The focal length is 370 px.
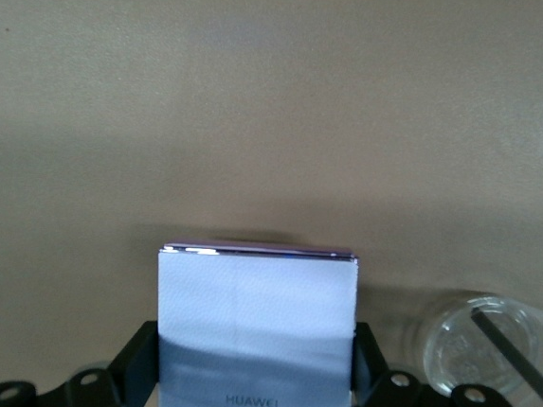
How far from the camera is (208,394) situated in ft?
0.452

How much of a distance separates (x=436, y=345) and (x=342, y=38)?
154mm

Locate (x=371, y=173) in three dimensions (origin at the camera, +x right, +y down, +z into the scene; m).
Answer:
(0.047, -0.014, 0.169)

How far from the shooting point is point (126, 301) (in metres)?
0.187

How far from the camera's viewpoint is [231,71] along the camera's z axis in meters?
0.166

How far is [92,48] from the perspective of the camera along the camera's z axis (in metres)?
0.168

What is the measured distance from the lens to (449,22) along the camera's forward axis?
0.513 ft

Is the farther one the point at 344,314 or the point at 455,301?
the point at 455,301

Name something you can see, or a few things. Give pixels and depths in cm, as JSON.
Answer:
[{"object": "phone", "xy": [257, 339], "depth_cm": 13.5}]

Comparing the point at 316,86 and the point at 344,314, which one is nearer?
the point at 344,314

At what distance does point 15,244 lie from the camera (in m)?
0.186

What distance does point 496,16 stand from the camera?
0.508 feet

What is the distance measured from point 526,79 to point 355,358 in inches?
5.56

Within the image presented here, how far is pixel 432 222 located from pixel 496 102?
6.1 centimetres

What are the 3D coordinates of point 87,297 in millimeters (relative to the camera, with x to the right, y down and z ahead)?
(-93, 48, 188)

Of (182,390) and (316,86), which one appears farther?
(316,86)

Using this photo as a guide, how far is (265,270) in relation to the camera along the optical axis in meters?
0.134

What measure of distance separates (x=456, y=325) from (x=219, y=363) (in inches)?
4.65
